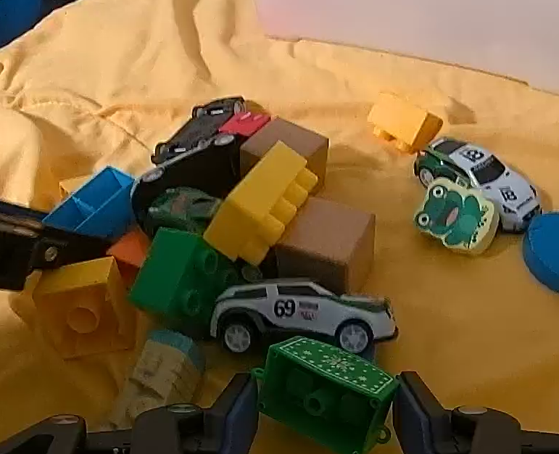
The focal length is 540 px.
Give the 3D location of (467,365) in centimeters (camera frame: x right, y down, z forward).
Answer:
(6.6, 4.8, 17.8)

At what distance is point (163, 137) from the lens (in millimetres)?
305

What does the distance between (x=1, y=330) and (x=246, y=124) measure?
0.511 ft

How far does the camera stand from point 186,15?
16.39 inches

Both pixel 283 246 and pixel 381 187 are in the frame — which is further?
pixel 381 187

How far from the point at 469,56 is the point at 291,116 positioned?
4.92 inches

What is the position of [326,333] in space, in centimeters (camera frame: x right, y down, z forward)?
(1.5, 3.4, 17.3)

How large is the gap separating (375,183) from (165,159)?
105 mm

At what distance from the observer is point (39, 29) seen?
0.46 metres

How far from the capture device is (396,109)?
0.884ft

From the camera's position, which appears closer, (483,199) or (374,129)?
(483,199)

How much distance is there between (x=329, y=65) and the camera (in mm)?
343

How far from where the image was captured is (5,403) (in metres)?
0.19

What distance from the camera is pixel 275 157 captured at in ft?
0.70

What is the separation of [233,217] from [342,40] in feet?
0.73

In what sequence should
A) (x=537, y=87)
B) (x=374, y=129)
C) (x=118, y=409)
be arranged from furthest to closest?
(x=537, y=87), (x=374, y=129), (x=118, y=409)

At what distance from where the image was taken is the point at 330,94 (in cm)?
31.8

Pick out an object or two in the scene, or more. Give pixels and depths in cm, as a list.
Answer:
- green brick (325, 397): 13.0 cm
